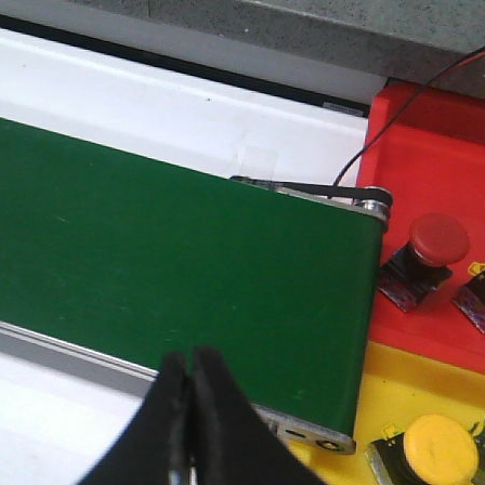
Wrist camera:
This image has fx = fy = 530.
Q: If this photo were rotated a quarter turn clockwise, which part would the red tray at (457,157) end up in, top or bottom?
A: Bottom
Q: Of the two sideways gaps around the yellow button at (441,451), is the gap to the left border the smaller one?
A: No
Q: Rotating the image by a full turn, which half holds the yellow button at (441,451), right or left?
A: Right
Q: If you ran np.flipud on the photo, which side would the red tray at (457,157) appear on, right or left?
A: Right
